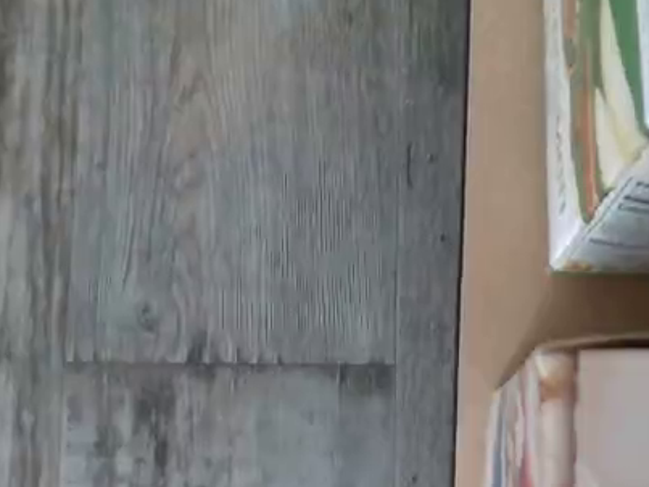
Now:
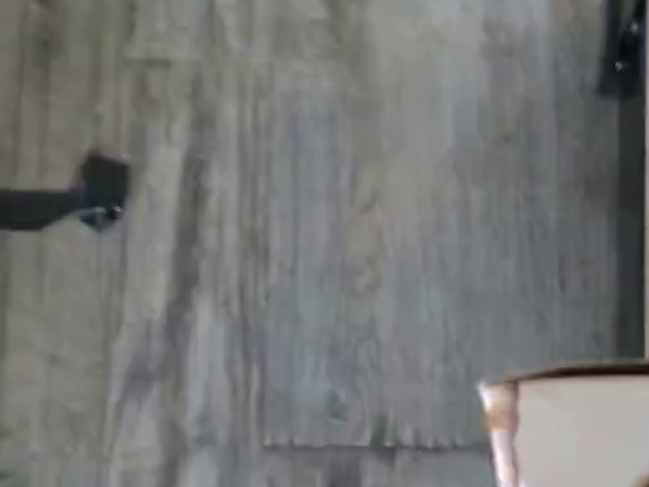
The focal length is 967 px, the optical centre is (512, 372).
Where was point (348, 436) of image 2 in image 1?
[161, 351]
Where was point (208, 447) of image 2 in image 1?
[5, 362]
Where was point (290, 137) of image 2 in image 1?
[103, 14]
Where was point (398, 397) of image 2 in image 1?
[220, 308]
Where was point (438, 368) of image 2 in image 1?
[266, 276]
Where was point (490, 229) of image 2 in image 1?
[328, 120]
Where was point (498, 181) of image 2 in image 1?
[339, 65]
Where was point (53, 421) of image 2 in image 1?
out of view
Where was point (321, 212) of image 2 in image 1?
[136, 98]
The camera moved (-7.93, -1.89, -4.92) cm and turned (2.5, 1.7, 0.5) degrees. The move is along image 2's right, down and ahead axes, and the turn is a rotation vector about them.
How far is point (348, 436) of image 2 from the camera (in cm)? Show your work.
In image 1: (161, 351)
Lens distortion: small
With the camera's turn undone = (161, 351) rotated by (-2.5, -1.7, -0.5) degrees = (128, 396)
Disparity in x = 128 − 348 = -220 px
Pixels from centre = 128 − 512 = -384 px
Depth = (focal length × move right − pixels from centre × move ahead) ÷ disparity = (967 × (-7.93) − (-384) × (-4.92)) ÷ (-220) = (-7668.31 − 1889.28) ÷ (-220) = -9557.59 ÷ (-220) = 43.4 cm
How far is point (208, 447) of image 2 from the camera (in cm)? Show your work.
In image 1: (5, 362)
Lens distortion: small
With the camera's turn undone = (5, 362) rotated by (-2.5, -1.7, -0.5) degrees = (-32, 409)
Disparity in x = -32 − 208 = -240 px
Pixels from centre = -32 − 512 = -544 px
Depth = (focal length × move right − pixels from centre × move ahead) ÷ disparity = (967 × (-7.93) − (-544) × (-4.92)) ÷ (-240) = (-7668.31 − 2676.48) ÷ (-240) = -10344.79 ÷ (-240) = 43.1 cm
